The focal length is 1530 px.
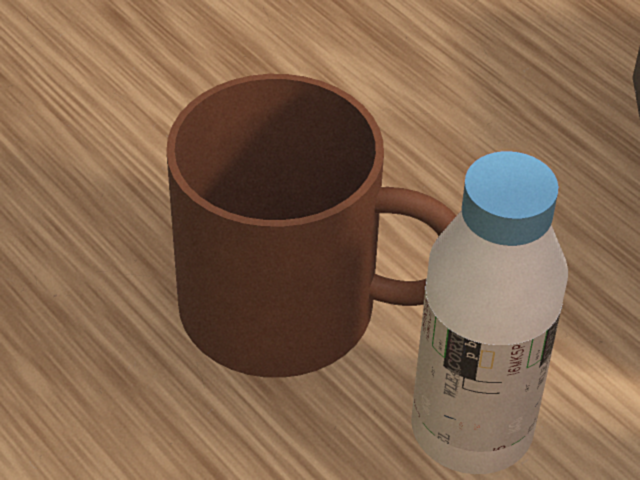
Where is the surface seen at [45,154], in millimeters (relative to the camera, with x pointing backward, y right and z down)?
(-682, -123, -38)

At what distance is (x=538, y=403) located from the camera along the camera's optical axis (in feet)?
1.83

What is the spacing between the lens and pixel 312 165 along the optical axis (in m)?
0.62

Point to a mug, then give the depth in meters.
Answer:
(289, 267), 0.553 meters

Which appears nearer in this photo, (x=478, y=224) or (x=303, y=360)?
(x=478, y=224)

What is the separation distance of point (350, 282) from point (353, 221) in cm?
3.4

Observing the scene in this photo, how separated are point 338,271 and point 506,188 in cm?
9.7

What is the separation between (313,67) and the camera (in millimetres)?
724

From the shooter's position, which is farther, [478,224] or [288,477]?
[288,477]

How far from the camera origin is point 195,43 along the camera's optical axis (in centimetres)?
73.4

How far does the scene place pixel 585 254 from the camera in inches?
25.51

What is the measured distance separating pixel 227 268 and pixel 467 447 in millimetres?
110

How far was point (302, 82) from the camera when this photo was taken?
587mm

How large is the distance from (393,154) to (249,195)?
84 mm

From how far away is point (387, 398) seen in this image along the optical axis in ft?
1.95

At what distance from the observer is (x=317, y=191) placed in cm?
62.8

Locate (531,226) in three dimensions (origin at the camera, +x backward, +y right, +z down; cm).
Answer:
(-48.5, 6.7, -0.4)

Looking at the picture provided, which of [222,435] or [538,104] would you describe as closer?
[222,435]
